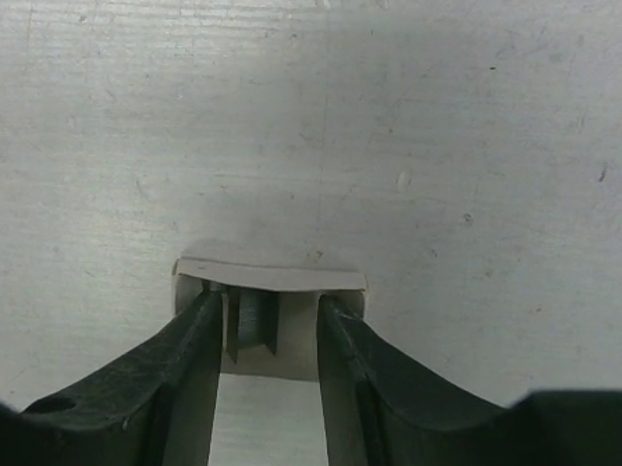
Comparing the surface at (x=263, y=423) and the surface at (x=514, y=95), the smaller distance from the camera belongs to the surface at (x=514, y=95).
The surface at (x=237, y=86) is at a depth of 14 centimetres.
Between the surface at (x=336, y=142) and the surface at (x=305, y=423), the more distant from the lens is the surface at (x=305, y=423).
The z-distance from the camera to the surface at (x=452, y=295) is 16 centimetres.
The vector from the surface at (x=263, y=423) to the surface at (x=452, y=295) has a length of 7 centimetres.
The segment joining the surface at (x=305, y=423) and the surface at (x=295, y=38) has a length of 11 centimetres.
